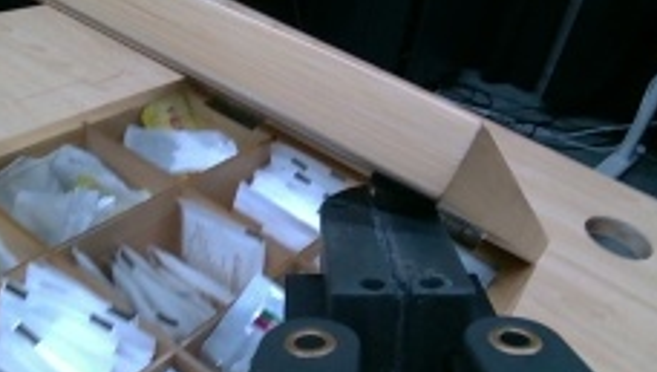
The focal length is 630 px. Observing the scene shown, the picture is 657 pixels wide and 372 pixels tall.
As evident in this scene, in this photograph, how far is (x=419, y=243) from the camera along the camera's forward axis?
8.9 centimetres

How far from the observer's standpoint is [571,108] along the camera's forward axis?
223.8 cm

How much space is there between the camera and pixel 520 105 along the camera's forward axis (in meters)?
2.277

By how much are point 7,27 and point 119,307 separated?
1.434ft

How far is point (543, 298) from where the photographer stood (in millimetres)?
386

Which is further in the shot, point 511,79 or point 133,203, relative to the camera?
point 511,79

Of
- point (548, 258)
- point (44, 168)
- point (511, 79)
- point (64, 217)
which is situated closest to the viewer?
point (64, 217)

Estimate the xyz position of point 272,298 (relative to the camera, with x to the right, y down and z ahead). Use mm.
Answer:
(-21, 42, 236)

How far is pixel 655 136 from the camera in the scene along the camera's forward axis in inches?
82.48

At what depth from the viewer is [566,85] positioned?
2.184 meters

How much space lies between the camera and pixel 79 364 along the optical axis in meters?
0.208

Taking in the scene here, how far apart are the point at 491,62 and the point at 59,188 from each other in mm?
2202

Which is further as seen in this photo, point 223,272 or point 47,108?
point 47,108

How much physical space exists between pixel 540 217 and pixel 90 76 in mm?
371

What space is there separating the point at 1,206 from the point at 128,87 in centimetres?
26.3

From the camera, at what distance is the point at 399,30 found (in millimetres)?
1787

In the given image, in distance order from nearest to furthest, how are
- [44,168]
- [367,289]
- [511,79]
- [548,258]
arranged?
[367,289]
[44,168]
[548,258]
[511,79]

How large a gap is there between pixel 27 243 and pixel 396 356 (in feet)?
0.700

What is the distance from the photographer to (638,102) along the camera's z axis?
2093mm

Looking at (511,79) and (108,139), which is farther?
(511,79)

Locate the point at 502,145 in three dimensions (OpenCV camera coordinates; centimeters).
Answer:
(15.1, -3.5, 54.5)

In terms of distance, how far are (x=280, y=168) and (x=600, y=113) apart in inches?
85.19

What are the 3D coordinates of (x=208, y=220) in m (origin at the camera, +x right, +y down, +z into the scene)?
(-0.054, 0.016, 0.281)
